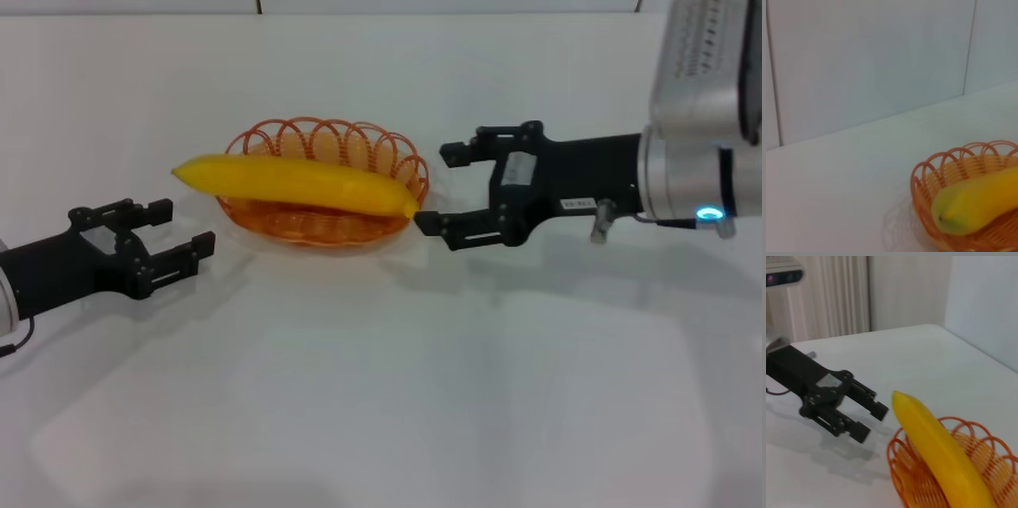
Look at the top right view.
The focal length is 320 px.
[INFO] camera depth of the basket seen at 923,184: 0.294 m
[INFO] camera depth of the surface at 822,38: 0.401 m
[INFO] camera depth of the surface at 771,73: 0.376 m
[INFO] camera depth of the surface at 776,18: 0.358 m
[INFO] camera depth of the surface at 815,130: 0.446 m
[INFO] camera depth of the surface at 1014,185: 0.269 m
